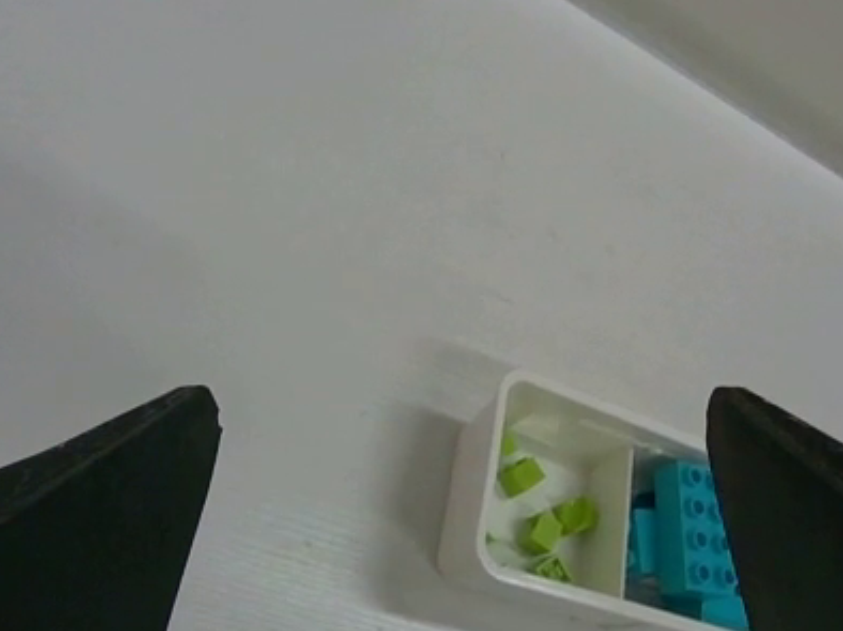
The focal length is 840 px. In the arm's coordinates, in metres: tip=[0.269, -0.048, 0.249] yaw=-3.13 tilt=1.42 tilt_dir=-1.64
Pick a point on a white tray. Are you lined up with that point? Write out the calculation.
White tray: pixel (589, 441)
Spot straight below the gripper: (197, 611)
Offset right in the picture ≈ 0.175 m
Offset up in the picture ≈ 0.093 m
Picture right, in the arm's axes = (cos(yaw), sin(yaw)) = (cos(-3.13), sin(-3.13)) = (-1.000, -0.012)
Picture up, in the arm's axes = (-sin(yaw), cos(yaw)) = (0.012, -1.000)
Move = offset right · picture right + offset up · picture up = 0.175 · (-1.000, -0.012) + 0.093 · (0.012, -1.000) = (-0.174, -0.095) m
Goal = tip + move = (0.269, -0.048) + (-0.174, -0.095) = (0.095, -0.143) m
Distance to move = √((-0.174)² + (-0.095)²) = 0.198 m
Lined up (within 0.02 m)? 0.198 ≥ 0.02, so no
